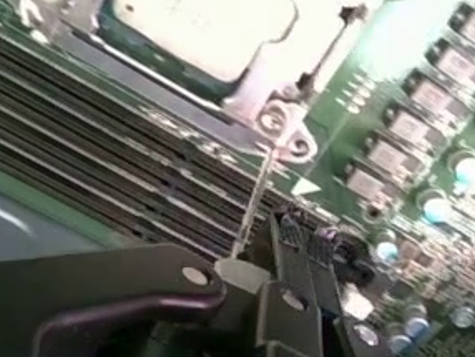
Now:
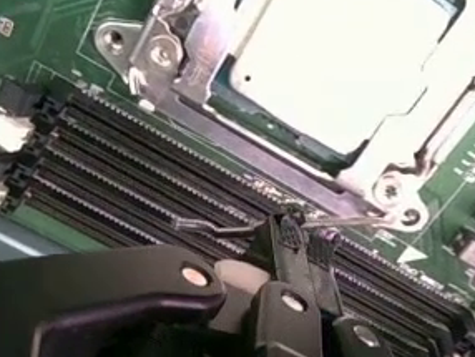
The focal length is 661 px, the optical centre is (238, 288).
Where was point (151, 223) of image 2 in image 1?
[56, 155]
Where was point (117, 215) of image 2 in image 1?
[22, 147]
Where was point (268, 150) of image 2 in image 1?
[157, 81]
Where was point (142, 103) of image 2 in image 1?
[34, 35]
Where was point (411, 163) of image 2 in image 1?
[293, 92]
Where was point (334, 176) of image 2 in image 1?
[221, 106]
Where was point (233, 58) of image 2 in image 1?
out of view
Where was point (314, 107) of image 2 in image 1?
[194, 35]
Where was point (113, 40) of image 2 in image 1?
out of view
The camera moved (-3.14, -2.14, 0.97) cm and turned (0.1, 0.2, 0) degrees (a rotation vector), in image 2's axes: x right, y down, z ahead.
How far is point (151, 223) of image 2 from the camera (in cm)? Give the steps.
Same point in image 1: (56, 155)
Lens distortion: small
With the camera's turn undone = (56, 155) rotated by (-0.1, -0.2, 0) degrees = (54, 156)
Disparity in x = 54 - 151 = -97 px
Pixels from centre = 54 - 238 = -184 px
Depth = (focal length × move right - pixels from centre × move ahead) / disparity = (661 × (-3.14) - (-184) × 0.97) / (-97) = (-2075.54 - (-178.48)) / (-97) = -1897.06 / (-97) = 19.6 cm
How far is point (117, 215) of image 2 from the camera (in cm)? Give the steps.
Same point in image 1: (22, 147)
Lens distortion: small
With the camera's turn undone = (22, 147) rotated by (-0.1, -0.2, 0) degrees = (20, 148)
Disparity in x = 20 - 117 = -97 px
Pixels from centre = 20 - 238 = -218 px
Depth = (focal length × move right - pixels from centre × move ahead) / disparity = (661 × (-3.14) - (-218) × 0.97) / (-97) = (-2075.54 - (-211.46)) / (-97) = -1864.08 / (-97) = 19.2 cm
